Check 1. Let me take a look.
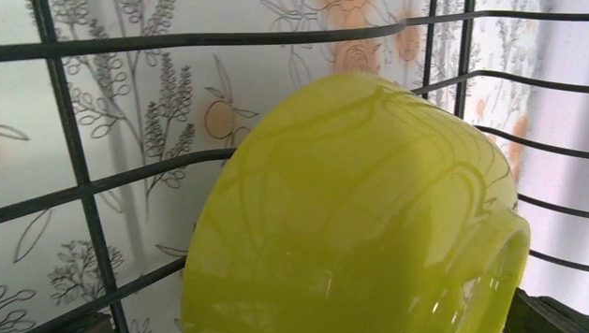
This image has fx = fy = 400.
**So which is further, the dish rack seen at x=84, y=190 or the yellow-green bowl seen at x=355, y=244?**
dish rack

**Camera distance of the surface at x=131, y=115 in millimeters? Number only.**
104

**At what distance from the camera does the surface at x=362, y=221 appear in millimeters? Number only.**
81

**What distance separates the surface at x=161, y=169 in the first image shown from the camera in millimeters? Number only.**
113

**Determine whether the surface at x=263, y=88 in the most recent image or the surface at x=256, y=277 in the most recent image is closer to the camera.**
surface at x=256, y=277 in the most recent image

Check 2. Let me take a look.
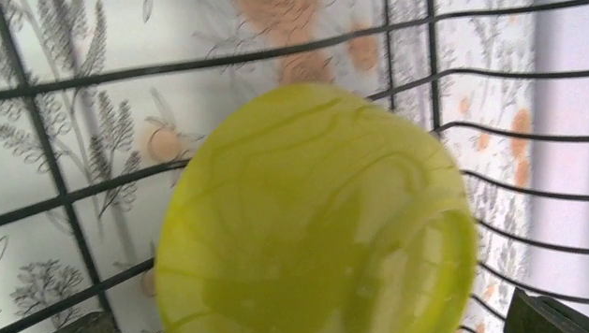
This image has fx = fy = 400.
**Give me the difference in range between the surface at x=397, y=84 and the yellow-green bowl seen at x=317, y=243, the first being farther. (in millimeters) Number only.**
120

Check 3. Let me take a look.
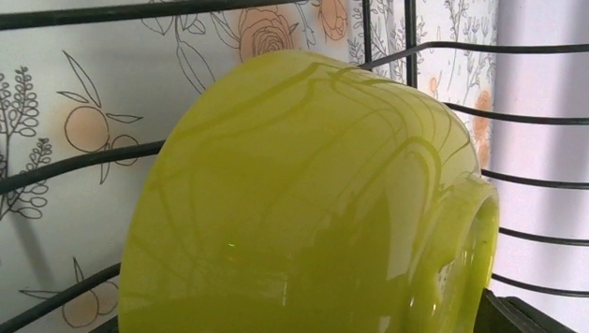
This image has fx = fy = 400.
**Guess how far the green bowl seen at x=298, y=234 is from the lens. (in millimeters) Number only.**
70

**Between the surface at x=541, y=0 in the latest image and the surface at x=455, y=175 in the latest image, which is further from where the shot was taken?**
surface at x=541, y=0 in the latest image

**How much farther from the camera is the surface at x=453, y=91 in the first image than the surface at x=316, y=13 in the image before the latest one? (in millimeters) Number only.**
61

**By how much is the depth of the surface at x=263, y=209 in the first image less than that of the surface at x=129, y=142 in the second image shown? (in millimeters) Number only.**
42

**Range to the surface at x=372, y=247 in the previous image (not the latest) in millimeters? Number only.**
94

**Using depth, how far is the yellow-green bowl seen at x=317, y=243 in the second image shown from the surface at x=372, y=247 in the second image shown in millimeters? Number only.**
13

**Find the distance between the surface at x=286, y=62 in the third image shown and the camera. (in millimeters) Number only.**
95

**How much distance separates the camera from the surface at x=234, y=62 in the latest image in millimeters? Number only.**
133

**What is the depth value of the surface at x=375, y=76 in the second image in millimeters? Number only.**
202

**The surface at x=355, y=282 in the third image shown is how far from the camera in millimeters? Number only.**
68

